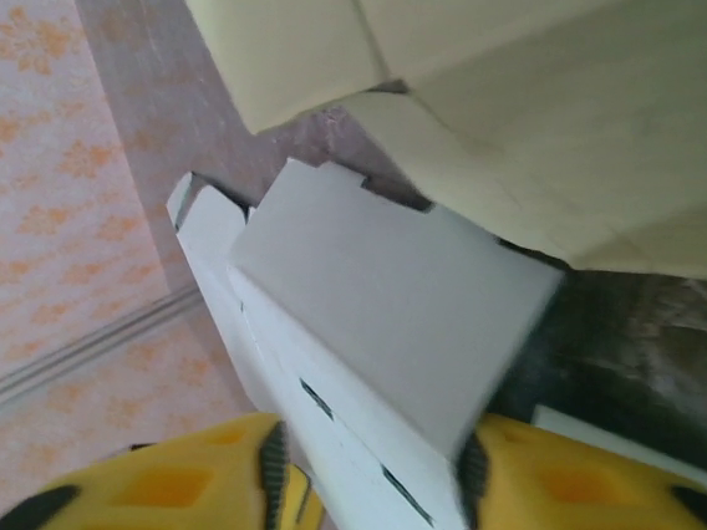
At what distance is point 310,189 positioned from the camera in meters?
0.139

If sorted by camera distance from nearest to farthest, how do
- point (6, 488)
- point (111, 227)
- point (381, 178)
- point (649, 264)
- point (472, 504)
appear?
1. point (649, 264)
2. point (472, 504)
3. point (381, 178)
4. point (111, 227)
5. point (6, 488)

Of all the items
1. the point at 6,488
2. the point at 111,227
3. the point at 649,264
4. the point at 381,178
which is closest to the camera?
the point at 649,264

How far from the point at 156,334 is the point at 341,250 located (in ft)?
2.739

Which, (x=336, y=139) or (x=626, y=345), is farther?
(x=336, y=139)

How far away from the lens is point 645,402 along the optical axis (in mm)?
87

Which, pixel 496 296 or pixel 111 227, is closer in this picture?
pixel 496 296

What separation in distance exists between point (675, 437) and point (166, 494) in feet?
0.283

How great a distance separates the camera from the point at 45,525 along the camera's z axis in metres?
0.058

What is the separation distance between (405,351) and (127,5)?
24.1 cm

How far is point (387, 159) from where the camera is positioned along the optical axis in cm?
11.8

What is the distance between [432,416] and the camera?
8.6cm

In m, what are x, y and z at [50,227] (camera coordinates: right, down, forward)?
(-0.336, -0.042, 0.546)

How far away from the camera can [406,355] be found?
9.5 cm

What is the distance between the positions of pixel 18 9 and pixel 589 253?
16.48 inches

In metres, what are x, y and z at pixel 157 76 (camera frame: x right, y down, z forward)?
(-0.103, -0.099, 0.255)

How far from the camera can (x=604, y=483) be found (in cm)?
6.7

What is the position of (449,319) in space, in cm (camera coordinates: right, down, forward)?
(1.9, 1.0, 9.4)

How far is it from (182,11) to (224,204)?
0.097 metres

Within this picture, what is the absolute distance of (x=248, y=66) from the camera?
0.080 meters

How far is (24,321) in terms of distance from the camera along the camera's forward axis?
26.46 inches

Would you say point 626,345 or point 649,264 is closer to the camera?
point 649,264
